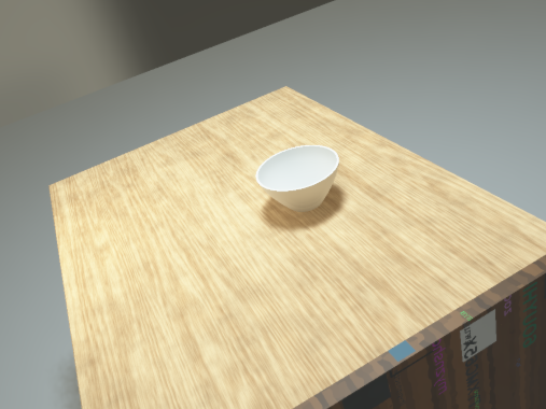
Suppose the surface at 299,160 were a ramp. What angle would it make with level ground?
63°
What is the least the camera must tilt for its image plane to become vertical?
33°
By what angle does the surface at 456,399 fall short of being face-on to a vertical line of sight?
90°
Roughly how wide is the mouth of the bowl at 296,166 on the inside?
165 mm
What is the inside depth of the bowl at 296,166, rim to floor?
87 mm
